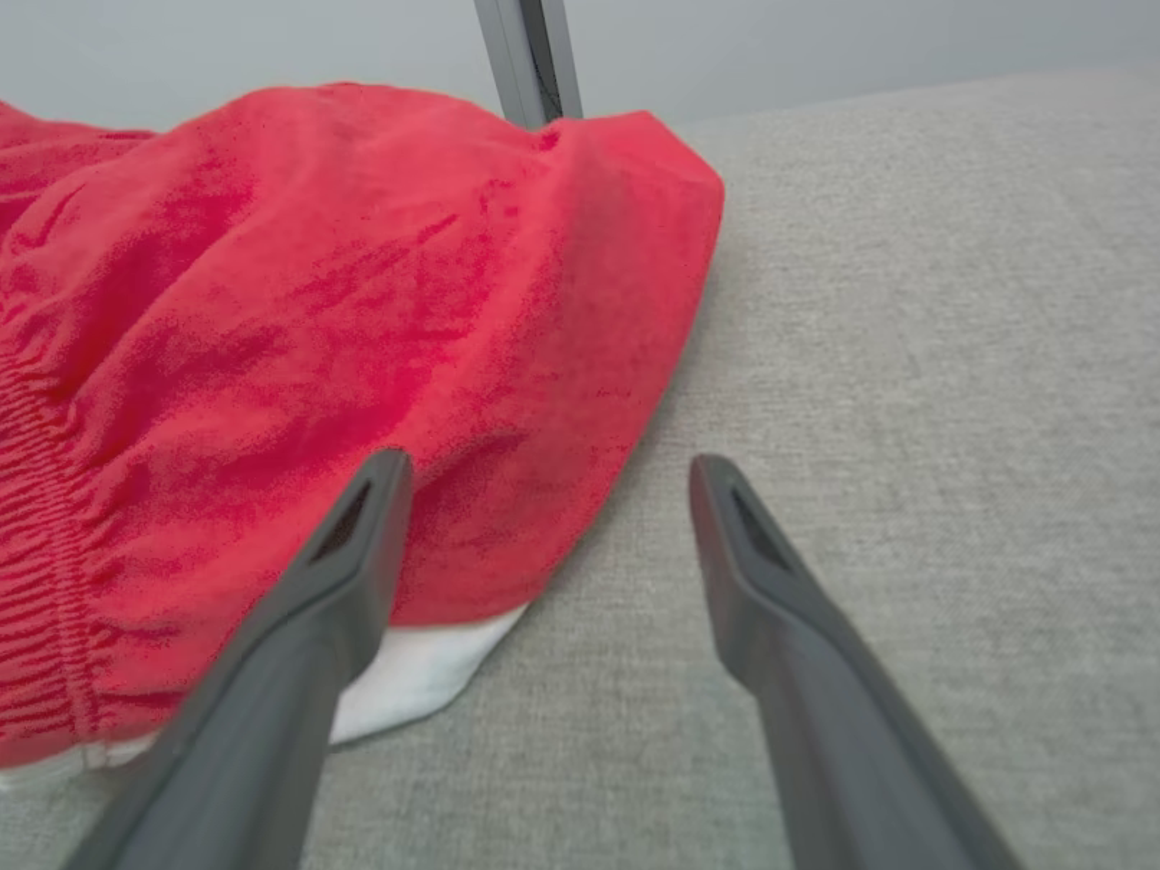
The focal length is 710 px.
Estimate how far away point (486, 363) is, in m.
0.145
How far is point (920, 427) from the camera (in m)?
0.156
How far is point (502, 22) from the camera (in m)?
0.579
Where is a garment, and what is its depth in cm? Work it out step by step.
Pixel: (260, 327)
Edge pixels: (69, 773), (181, 125)
Apparent size = sqrt((181 - 69)^2 + (773 - 125)^2) = 658 px
Physical size: about 14.1 cm
Distance from the camera = focal length * physical size / apparent size = 710 * 14.1 / 658 = 15.2 cm
